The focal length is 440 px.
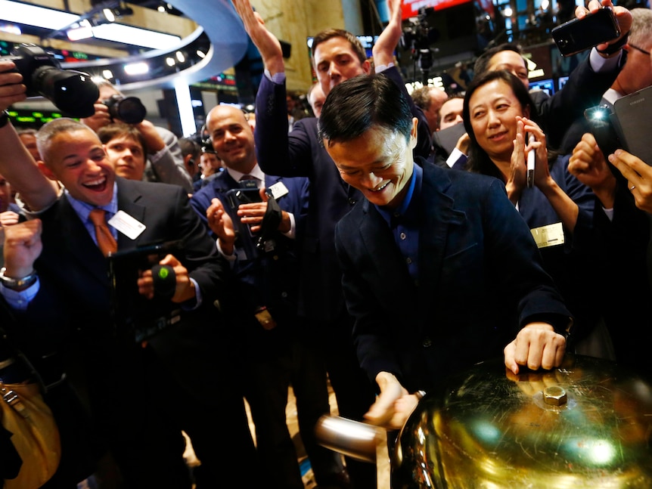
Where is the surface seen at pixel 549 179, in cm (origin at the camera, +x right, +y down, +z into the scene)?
(72, -21, 142)

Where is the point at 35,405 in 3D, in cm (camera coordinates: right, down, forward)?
(-99, 55, 151)

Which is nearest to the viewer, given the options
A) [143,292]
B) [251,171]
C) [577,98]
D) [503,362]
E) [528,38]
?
[503,362]

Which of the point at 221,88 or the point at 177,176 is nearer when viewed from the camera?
the point at 177,176

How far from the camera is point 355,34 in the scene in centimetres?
221

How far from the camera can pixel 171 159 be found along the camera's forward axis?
2.71 metres

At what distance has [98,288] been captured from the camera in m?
1.70

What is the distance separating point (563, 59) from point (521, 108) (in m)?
5.74

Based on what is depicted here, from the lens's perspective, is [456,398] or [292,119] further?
[292,119]

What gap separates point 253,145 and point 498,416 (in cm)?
213

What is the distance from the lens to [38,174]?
170 centimetres

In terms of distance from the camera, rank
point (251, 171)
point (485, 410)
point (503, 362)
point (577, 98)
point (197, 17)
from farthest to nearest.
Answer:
point (197, 17) → point (251, 171) → point (577, 98) → point (503, 362) → point (485, 410)

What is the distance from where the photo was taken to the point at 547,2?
23.1ft

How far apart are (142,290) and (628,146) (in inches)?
54.5

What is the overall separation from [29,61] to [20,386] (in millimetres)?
1080

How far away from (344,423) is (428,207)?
64 centimetres

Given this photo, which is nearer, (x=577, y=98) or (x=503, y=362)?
(x=503, y=362)

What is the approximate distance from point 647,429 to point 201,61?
6245 mm

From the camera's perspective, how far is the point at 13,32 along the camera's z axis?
15.7ft

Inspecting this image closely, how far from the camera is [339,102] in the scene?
108cm

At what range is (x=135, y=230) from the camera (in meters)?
1.74

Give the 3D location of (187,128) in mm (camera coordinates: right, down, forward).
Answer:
(-2171, -1832, 6984)

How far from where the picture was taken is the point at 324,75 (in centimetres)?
189
